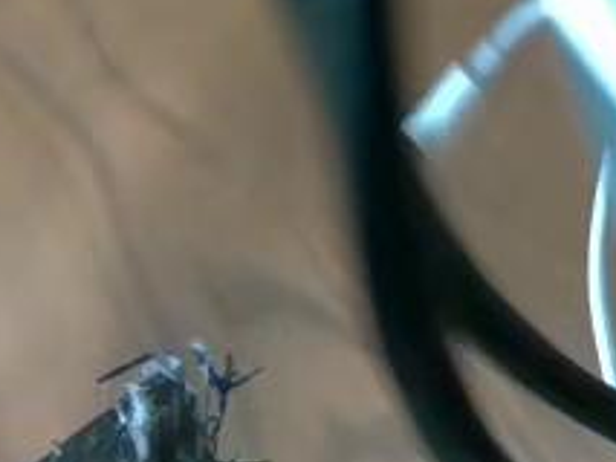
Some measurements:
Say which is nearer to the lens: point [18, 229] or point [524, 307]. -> Point [524, 307]
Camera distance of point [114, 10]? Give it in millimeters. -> Approximately 592 millimeters
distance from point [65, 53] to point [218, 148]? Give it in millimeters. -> Approximately 188 millimeters
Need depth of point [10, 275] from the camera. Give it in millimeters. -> Approximately 560 millimeters
